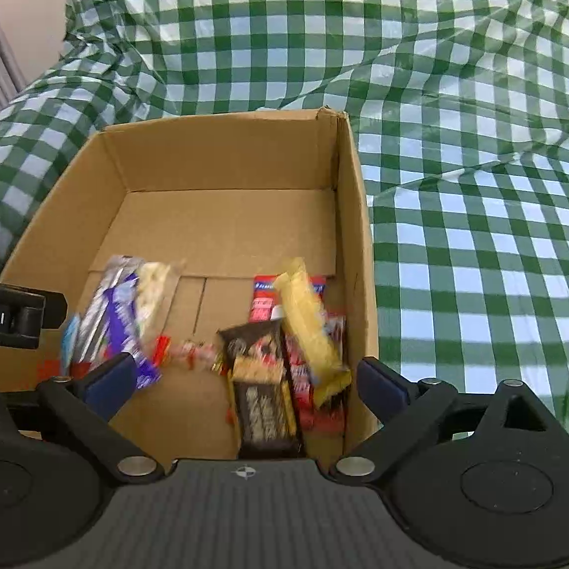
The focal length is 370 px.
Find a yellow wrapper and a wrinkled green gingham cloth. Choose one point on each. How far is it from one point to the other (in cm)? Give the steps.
Yellow wrapper: at (301, 305), depth ~ 28.1 cm
Wrinkled green gingham cloth: at (486, 71), depth ~ 41.7 cm
Offset across the image ~ 46.3 cm
Depth offset = 41.7 - 28.1 = 13.6 cm
Total distance = sqrt(offset across the image**2 + depth offset**2) = sqrt(46.3**2 + 13.6**2) = 48.3 cm
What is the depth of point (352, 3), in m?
0.45
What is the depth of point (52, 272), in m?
0.32
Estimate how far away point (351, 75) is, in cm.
45.1
